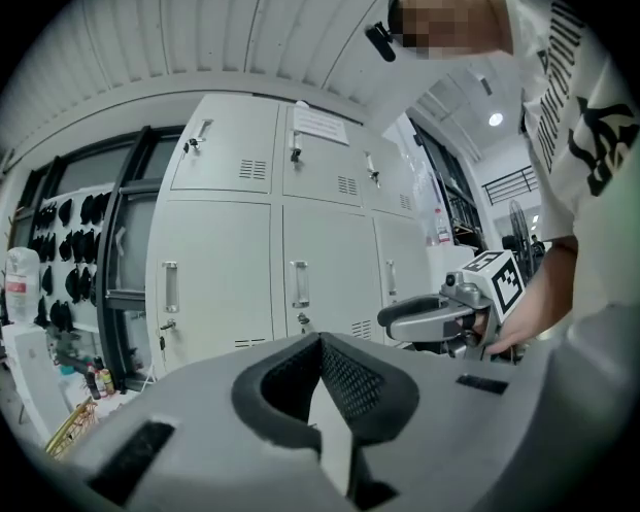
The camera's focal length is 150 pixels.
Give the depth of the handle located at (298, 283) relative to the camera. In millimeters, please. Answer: About 360 millimeters from the camera.
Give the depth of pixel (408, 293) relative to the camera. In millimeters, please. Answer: About 495 millimeters from the camera.
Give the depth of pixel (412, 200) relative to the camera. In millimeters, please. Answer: About 621 millimeters from the camera.
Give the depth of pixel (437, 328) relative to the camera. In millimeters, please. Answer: About 148 millimeters from the camera.
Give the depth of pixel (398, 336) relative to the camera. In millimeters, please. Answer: About 160 millimeters from the camera.
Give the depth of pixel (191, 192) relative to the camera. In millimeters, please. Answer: About 297 millimeters from the camera.
